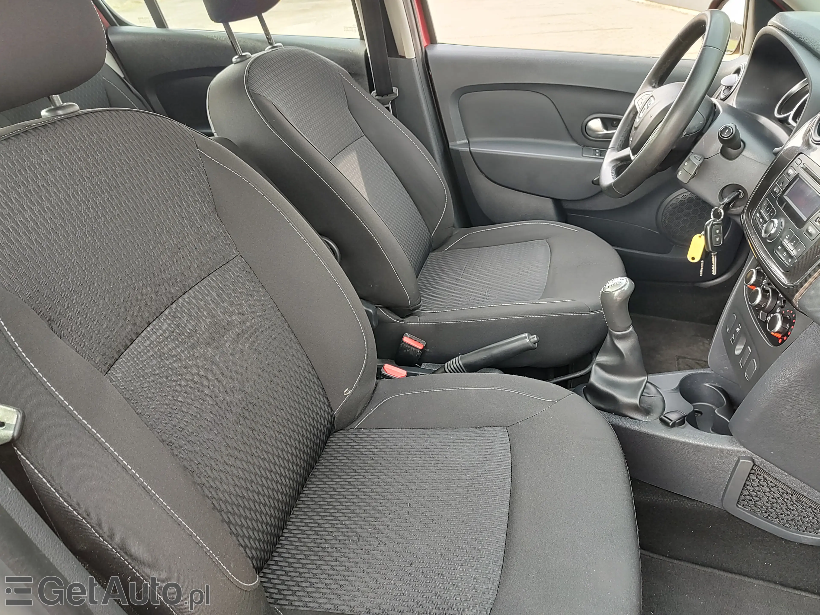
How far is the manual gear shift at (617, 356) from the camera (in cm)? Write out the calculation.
Edges: (612, 278), (650, 420)
True size ≈ 26.3 cm
Apparent size = √((650 - 612)² + (420 - 278)²) = 147 px
Focal length ≈ 550 px
Distance from the camera = focal length × true size / apparent size = 550 × 26.3 / 147 = 98.4 cm
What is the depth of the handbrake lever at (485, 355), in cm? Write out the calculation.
Edges: (434, 373), (538, 337)
True size ≈ 21.7 cm
Apparent size = √((538 - 434)² + (373 - 337)²) = 110 px
Distance from the camera = focal length × true size / apparent size = 550 × 21.7 / 110 = 108.5 cm
